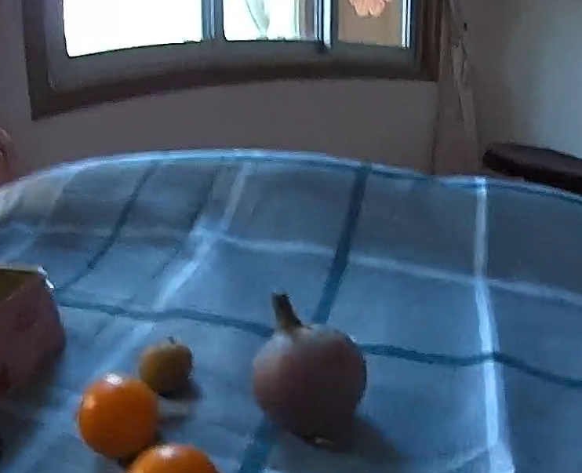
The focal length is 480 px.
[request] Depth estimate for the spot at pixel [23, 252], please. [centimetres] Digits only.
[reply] 41.2
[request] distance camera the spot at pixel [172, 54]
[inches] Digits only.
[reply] 54.9
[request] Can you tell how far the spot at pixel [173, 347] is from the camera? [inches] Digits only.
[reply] 9.0
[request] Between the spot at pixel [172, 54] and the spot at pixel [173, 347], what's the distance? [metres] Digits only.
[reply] 1.365
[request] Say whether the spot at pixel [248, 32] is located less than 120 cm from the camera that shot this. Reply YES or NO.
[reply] NO
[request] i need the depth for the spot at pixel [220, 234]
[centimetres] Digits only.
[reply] 38.6
